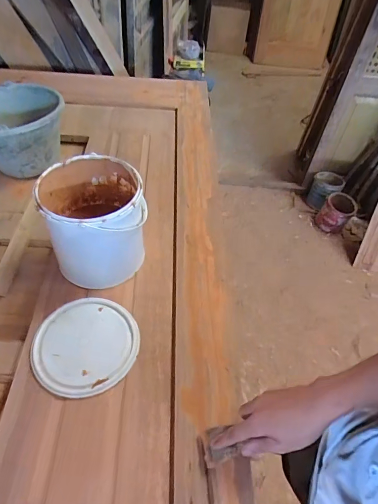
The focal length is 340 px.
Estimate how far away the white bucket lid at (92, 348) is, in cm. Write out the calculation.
Edge pixels: (30, 348), (139, 348)
Real size ≈ 18.5 cm
Size in pixels = 139 - 30 = 109 px
Depth = focal length * real size / size in pixels = 340 * 18.5 / 109 = 57.7 cm
